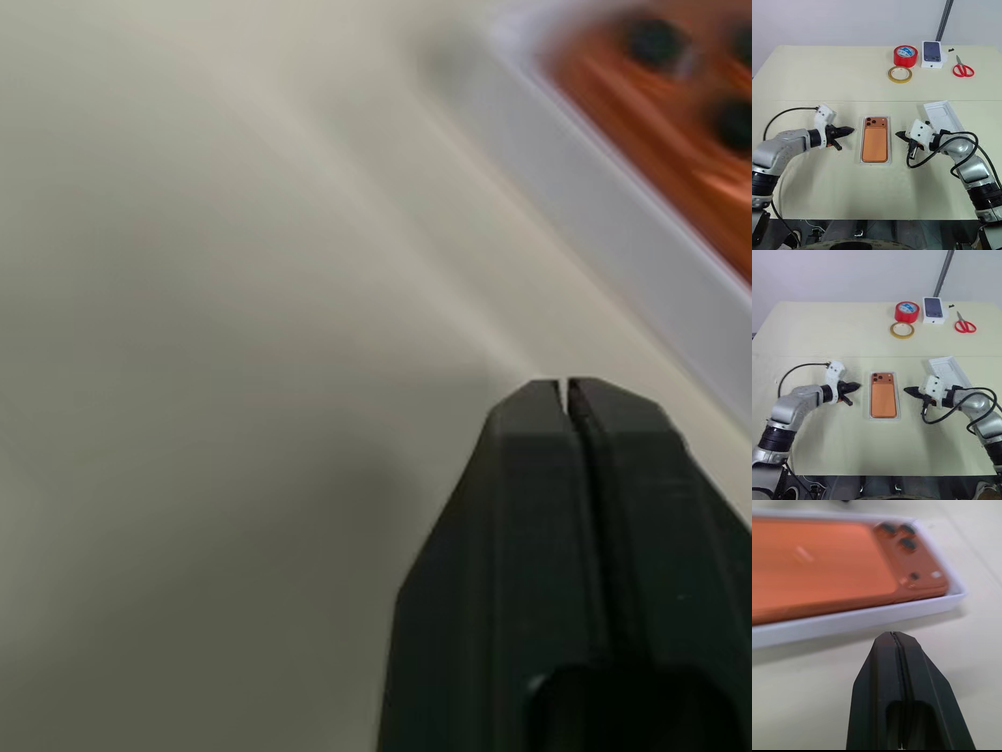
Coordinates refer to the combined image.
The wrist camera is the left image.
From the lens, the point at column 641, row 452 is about 0.071 meters away.
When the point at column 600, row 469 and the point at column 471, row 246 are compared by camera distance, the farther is the point at column 471, row 246.
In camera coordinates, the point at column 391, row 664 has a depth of 0.060 meters.
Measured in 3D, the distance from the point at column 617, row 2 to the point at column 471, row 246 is 0.050 meters.
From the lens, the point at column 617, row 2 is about 0.138 meters away.
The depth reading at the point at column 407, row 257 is 0.133 meters.
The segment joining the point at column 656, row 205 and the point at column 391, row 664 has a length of 0.088 meters.
